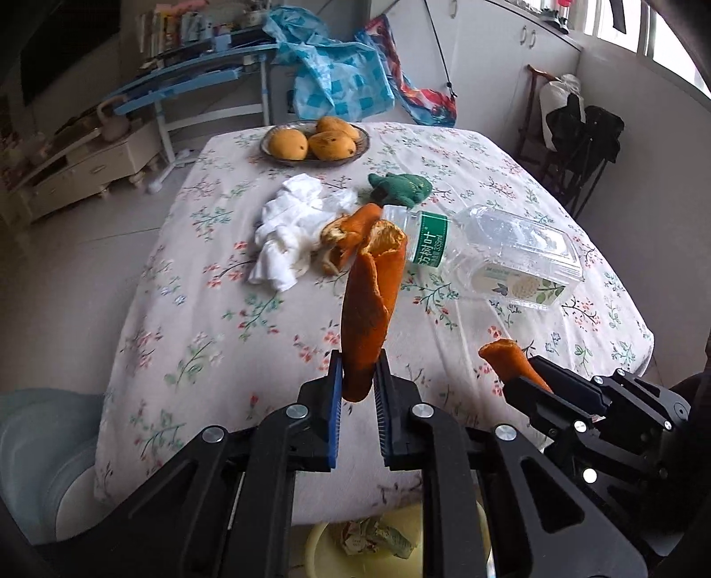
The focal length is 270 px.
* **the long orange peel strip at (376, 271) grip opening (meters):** 0.02
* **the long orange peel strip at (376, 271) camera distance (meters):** 0.10
